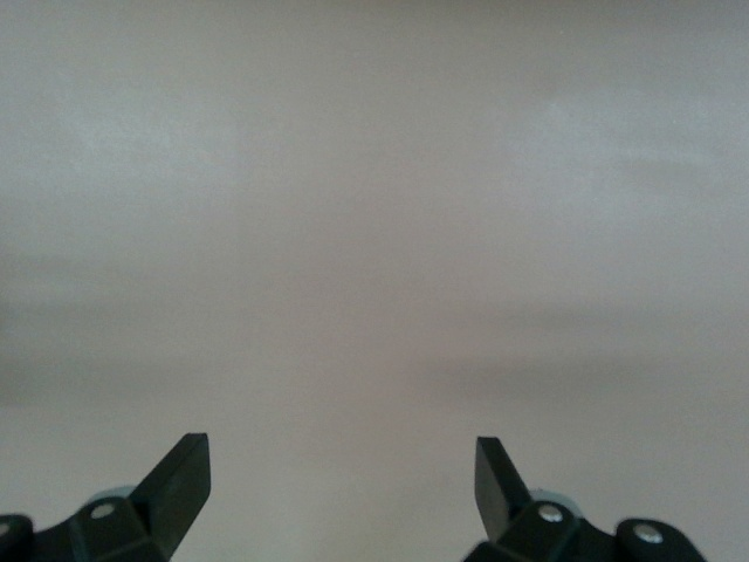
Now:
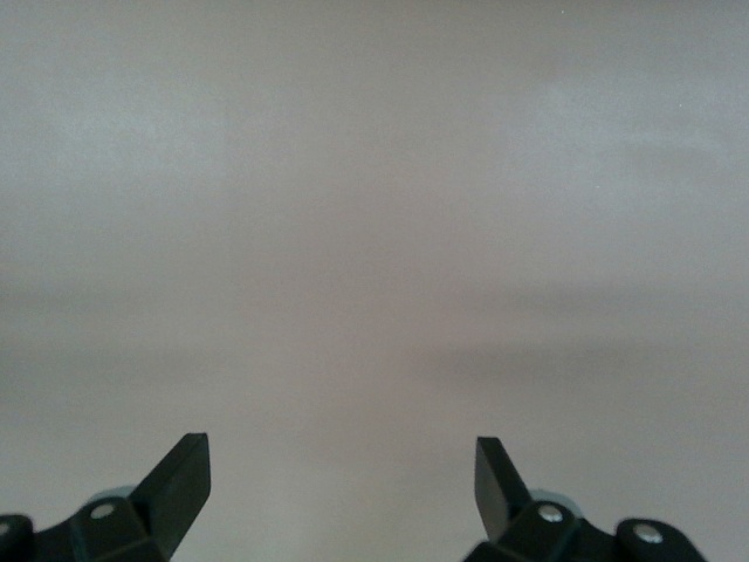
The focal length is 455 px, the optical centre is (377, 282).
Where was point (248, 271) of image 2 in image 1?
[256, 276]
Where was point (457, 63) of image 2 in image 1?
[460, 79]
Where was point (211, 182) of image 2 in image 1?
[222, 189]
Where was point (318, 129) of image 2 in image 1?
[326, 140]
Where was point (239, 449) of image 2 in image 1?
[243, 452]
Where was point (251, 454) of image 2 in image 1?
[254, 458]
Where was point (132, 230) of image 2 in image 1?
[144, 235]
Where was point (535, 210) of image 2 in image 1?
[535, 220]
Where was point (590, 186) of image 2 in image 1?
[588, 198]
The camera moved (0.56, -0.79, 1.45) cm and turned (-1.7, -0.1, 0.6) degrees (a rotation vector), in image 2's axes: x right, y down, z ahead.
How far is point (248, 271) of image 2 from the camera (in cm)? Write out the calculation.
In image 1: (256, 276)
Lens distortion: small
Corrected for the turn = (256, 276) rotated by (1.7, 0.1, -0.6) degrees = (257, 264)
Shift in x = 257 - 248 = 9 px, too small to triangulate
Estimated depth ≈ 52.2 cm
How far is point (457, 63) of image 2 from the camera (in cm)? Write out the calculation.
In image 1: (460, 79)
Lens distortion: small
Corrected for the turn = (460, 79) rotated by (1.7, 0.1, -0.6) degrees = (460, 62)
Shift in x = 460 - 457 = 3 px, too small to triangulate
Estimated depth ≈ 49.1 cm
